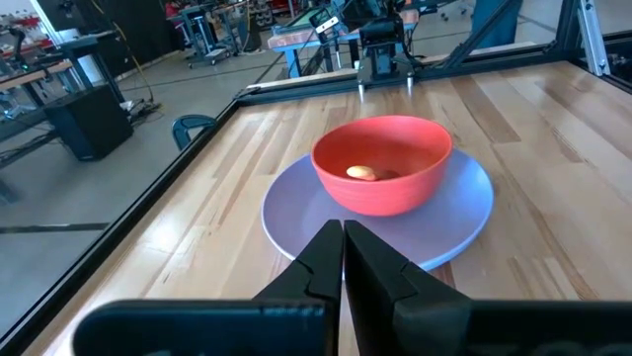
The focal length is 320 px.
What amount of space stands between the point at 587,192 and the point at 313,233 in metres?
0.297

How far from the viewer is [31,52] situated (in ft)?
10.017

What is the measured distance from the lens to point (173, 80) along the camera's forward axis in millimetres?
4803

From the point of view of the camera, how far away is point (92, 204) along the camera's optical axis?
2.387m

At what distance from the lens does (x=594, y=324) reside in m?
0.035

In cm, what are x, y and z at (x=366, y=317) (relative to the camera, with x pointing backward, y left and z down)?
(-7.6, -1.2, 3.3)

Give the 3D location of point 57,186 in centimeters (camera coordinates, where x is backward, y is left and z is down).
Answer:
(-275.8, 227.5, 4.8)

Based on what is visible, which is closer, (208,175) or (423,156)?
(423,156)

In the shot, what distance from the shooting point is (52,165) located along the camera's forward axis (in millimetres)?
3162

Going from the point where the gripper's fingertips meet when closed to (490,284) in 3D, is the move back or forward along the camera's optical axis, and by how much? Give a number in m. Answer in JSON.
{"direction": "forward", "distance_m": 0.164}

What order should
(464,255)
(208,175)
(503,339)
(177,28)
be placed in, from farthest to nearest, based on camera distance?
1. (177,28)
2. (208,175)
3. (464,255)
4. (503,339)

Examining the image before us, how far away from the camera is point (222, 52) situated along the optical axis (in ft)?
16.242

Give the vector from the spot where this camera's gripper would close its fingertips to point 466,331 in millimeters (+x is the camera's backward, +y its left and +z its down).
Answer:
(72, -7, -1)

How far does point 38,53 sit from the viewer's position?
3097mm

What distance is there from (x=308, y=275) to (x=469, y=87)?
26.42 inches

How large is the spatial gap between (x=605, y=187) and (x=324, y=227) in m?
0.388

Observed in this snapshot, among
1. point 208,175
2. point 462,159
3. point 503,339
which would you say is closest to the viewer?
point 503,339

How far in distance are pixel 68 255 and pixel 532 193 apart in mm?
2387

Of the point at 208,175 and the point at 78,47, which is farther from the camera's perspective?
the point at 78,47

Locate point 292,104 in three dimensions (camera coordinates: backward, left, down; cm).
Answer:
(-75.6, 6.1, -18.1)

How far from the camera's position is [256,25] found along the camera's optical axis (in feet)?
15.760

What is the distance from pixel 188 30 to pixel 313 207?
17.234ft

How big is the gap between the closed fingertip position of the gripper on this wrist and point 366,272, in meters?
0.035

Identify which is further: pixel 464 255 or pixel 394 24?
pixel 394 24

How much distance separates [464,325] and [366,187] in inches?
10.10

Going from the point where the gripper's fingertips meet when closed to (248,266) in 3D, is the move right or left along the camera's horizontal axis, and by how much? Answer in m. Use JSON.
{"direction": "left", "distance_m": 0.087}

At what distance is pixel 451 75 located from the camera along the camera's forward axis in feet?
2.296
